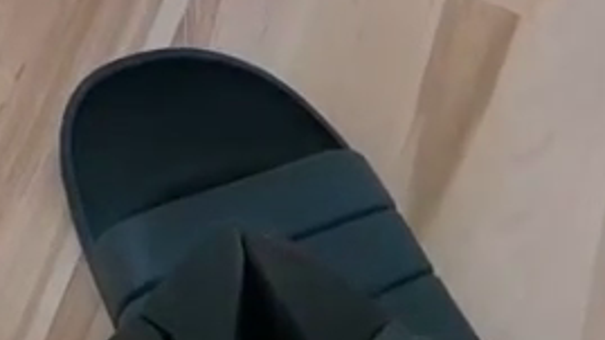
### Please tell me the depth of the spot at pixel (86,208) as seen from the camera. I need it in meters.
It's roughly 0.215 meters from the lens.

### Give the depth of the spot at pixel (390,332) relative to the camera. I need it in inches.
Looks like 3.0 inches.

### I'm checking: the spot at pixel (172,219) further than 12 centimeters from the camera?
Yep.

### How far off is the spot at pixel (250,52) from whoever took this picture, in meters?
It's roughly 0.271 meters from the lens.

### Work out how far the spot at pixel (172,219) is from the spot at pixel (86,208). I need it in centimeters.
~3.2 centimeters

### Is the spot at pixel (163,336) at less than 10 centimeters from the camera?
Yep.

